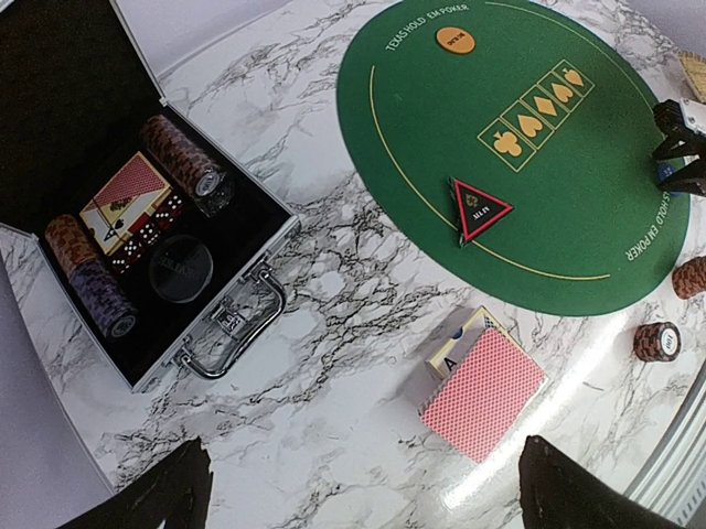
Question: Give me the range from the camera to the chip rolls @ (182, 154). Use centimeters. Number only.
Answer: 29.8

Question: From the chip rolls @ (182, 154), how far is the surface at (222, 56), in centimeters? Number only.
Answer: 17.9

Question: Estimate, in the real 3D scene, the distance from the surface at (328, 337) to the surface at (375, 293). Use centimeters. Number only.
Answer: 5.5

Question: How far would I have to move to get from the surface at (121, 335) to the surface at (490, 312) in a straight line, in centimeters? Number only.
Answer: 32.7

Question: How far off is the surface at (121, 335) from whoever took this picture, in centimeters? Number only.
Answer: 27.8

